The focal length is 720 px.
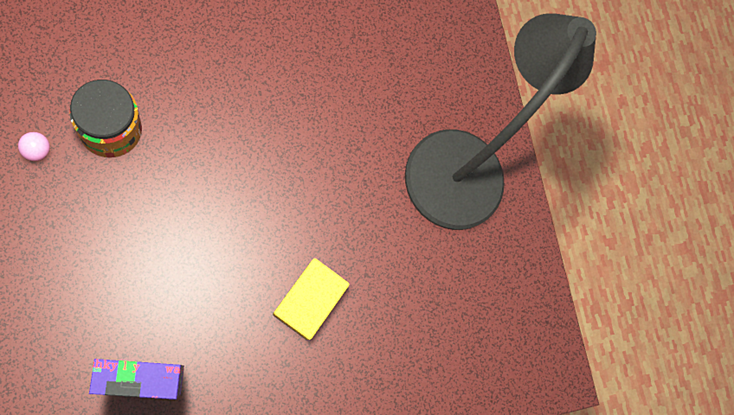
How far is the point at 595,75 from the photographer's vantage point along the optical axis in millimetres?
2192

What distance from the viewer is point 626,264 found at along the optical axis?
2.08m

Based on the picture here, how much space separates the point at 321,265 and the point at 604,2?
64.33 inches

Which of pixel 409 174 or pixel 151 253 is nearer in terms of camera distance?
pixel 151 253

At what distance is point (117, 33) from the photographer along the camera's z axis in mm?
1077

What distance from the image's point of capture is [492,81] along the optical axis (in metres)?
1.20

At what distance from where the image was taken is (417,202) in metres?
1.11

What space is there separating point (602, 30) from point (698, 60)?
340mm

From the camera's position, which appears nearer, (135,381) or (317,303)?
(135,381)

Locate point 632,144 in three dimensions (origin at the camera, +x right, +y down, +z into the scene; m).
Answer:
(0.796, -0.188, 2.168)

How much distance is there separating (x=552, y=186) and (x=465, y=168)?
1077 millimetres

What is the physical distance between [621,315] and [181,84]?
1465mm

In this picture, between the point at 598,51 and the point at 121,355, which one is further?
the point at 598,51

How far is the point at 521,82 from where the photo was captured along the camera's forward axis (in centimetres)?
213.1

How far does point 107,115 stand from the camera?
95.4 cm

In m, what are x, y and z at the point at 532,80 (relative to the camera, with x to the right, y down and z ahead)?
(0.233, -0.178, 1.014)

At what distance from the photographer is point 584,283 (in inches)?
80.16
